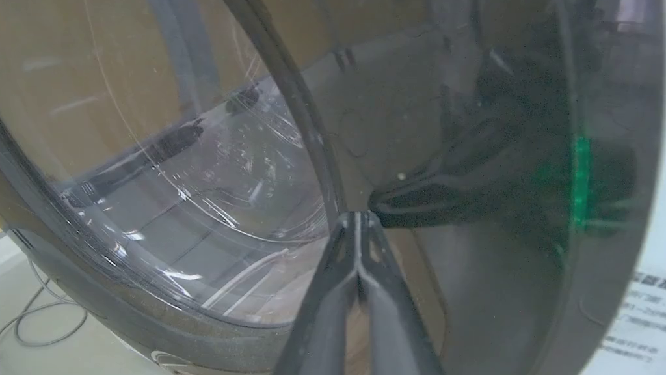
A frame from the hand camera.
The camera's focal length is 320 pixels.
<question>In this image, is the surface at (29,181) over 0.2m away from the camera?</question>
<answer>yes</answer>
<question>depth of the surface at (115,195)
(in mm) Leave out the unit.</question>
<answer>331</answer>
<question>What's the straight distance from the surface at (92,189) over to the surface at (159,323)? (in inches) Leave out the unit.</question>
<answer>5.8</answer>
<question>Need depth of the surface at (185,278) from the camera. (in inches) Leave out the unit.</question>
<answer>12.2</answer>
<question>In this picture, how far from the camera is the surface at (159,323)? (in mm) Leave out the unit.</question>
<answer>293</answer>
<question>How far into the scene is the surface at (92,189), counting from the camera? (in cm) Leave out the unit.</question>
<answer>32.0</answer>
